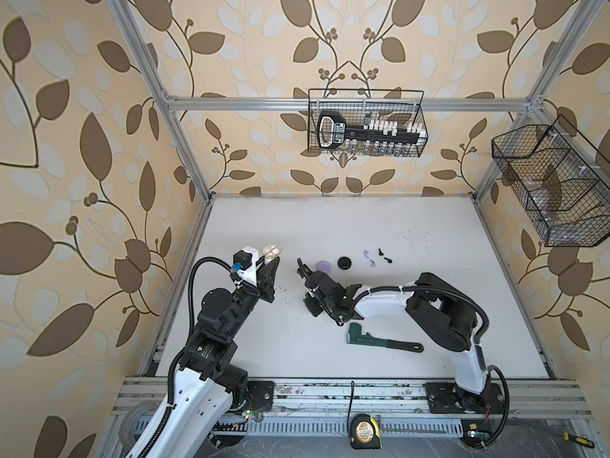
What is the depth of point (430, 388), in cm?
76.1
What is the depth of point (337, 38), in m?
0.802
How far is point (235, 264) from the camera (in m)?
0.575
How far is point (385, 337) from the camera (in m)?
0.839
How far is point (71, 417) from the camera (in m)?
0.606
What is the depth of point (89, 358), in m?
0.658
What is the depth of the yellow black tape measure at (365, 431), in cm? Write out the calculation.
Endpoints: (350, 431), (380, 431)
Real span ≈ 7.3 cm
Span in the image = 380 − 350 = 30 px
Focal length ≈ 290 px
Distance = focal length × real span / span in the image = 290 × 7.3 / 30 = 70.6 cm
